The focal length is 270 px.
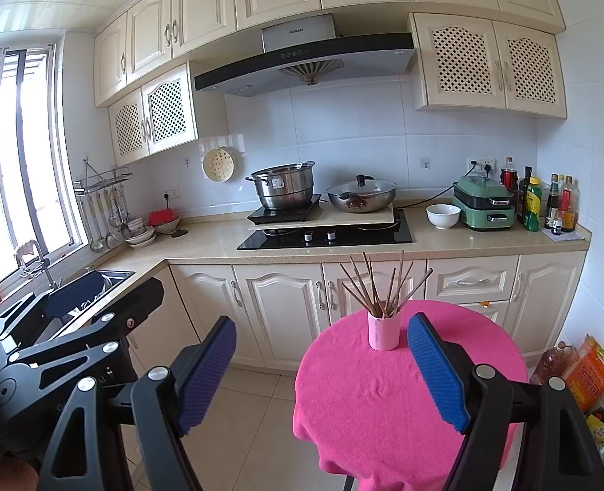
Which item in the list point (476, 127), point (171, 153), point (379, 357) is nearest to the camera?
point (379, 357)

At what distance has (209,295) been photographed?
1307 millimetres

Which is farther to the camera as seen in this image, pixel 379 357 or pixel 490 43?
pixel 490 43

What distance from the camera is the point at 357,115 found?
1308mm

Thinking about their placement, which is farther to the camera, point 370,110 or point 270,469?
point 370,110

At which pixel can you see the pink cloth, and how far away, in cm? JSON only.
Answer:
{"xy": [378, 406], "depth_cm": 48.2}

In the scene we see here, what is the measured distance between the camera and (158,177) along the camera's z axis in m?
1.794

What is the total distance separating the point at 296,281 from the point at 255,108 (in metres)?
1.016

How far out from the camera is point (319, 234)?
3.971 ft

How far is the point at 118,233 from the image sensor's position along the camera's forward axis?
4.976 feet

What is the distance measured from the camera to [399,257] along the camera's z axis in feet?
3.138

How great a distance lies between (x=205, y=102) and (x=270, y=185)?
0.654 m

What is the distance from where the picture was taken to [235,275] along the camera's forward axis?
1.201 meters

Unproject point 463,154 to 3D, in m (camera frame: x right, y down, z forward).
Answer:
(0.856, -0.491, 1.221)

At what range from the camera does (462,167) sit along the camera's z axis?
1.248 m

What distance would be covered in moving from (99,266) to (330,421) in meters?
1.559

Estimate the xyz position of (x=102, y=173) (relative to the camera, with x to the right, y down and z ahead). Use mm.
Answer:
(-1291, -451, 1370)

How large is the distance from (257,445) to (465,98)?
1.788 m
